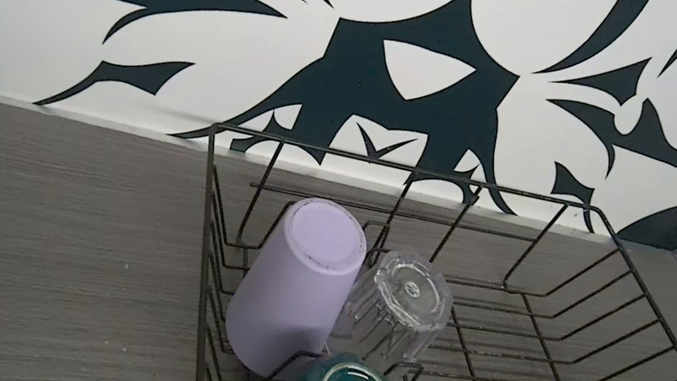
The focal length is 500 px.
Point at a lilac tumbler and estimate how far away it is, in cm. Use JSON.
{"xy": [286, 303], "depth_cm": 35.2}
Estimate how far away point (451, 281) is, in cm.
58.5
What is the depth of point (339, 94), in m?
0.59
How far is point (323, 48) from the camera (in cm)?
54.8
